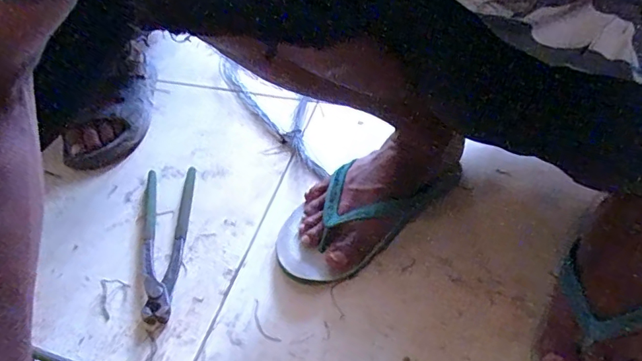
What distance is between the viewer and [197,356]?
0.476 meters

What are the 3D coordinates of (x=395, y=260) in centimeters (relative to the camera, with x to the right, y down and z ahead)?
(8.4, 9.0, 54.1)

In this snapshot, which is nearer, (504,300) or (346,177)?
(504,300)

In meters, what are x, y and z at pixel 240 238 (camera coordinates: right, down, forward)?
(-0.097, 0.069, 0.576)

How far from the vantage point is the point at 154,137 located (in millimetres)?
706

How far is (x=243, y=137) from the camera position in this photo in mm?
698

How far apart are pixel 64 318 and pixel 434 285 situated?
1.303 ft

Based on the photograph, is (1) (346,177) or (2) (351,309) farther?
(1) (346,177)

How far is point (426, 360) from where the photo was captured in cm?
45.6

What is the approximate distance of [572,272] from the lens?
472mm

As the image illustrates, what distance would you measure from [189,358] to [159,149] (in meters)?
0.322

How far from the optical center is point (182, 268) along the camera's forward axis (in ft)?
1.782

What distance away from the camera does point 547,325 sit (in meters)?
0.458

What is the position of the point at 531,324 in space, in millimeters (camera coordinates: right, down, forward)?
(205, 140, 467)

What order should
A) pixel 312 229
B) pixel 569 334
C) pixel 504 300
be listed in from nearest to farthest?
pixel 569 334, pixel 504 300, pixel 312 229

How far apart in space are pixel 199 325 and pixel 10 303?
0.756 ft

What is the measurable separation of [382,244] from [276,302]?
136mm

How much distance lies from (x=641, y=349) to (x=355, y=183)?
0.314m

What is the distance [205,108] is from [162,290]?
32.9 cm

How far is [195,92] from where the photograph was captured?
2.551 ft

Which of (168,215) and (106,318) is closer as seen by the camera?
(106,318)

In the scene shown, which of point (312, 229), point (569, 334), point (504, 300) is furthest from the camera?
point (312, 229)

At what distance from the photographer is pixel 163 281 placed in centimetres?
52.4
